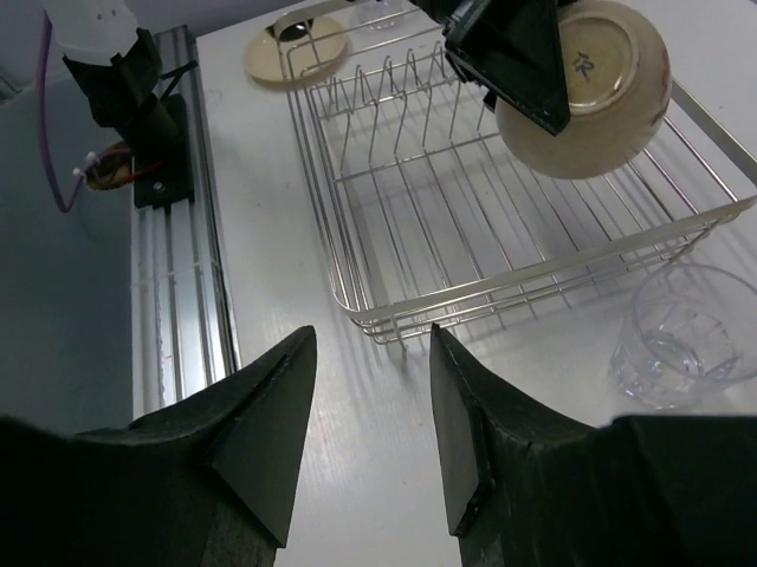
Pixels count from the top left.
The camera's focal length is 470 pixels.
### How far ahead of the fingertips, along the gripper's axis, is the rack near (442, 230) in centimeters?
25.4 cm

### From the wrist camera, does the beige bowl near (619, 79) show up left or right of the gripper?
Right

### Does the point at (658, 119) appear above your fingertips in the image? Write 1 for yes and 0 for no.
1

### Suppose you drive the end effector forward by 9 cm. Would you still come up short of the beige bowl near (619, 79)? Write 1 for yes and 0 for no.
1

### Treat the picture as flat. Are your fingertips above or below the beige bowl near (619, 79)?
Below

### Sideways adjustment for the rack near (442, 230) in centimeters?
Right 5.8 cm

